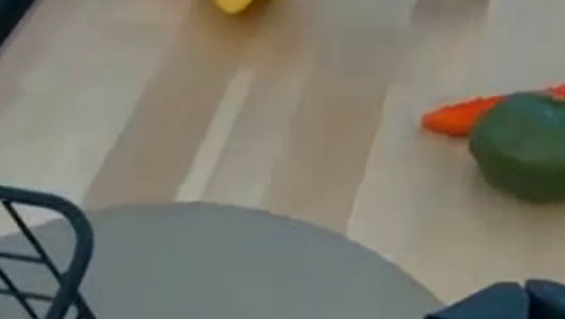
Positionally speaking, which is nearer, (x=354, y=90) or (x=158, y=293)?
(x=158, y=293)

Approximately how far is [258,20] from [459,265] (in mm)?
218

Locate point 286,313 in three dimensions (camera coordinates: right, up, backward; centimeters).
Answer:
(0.3, -7.6, -35.3)

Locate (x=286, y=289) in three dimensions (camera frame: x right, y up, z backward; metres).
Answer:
(0.003, -0.065, -0.361)

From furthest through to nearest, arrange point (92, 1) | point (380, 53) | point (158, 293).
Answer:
point (92, 1) → point (380, 53) → point (158, 293)

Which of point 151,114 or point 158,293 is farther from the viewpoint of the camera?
point 151,114

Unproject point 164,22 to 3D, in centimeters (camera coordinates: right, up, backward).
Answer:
(-7.2, 8.7, -49.0)

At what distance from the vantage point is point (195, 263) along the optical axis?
379 mm

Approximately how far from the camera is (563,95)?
380 millimetres

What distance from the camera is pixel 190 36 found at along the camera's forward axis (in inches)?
18.85

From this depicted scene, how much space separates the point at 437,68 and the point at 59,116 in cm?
22.3

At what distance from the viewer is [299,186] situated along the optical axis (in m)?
0.398

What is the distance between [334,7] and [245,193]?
5.99 inches

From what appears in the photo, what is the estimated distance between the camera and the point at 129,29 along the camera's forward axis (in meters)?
0.490

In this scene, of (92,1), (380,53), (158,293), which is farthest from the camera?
(92,1)

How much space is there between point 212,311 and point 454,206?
13.5cm

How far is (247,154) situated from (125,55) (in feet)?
0.374

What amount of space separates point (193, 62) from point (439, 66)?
152 mm

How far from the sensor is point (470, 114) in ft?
1.293

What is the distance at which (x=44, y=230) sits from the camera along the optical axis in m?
0.406

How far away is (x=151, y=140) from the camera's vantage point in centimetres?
43.2

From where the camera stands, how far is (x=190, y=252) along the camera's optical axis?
1.257ft

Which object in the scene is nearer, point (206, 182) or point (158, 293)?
point (158, 293)
